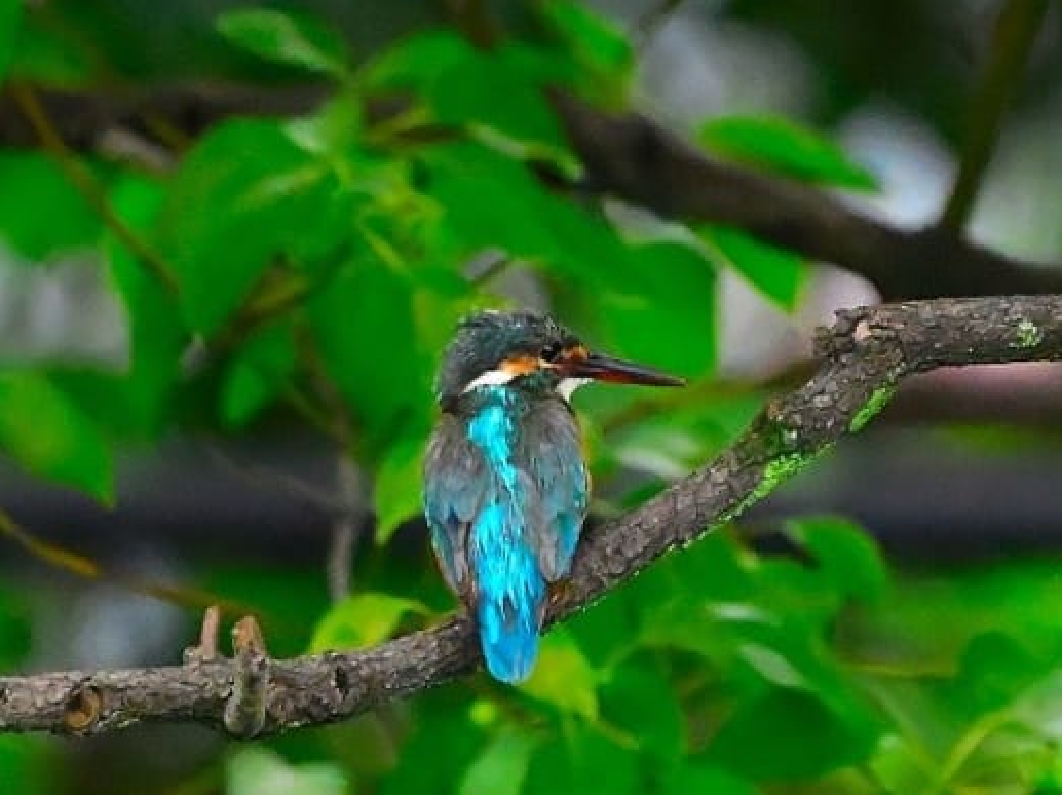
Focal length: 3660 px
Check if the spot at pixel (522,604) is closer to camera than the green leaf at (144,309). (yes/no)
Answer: yes
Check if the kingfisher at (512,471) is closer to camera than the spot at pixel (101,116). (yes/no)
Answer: yes
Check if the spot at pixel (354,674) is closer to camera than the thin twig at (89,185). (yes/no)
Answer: yes
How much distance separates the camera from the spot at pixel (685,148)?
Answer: around 60.0 inches
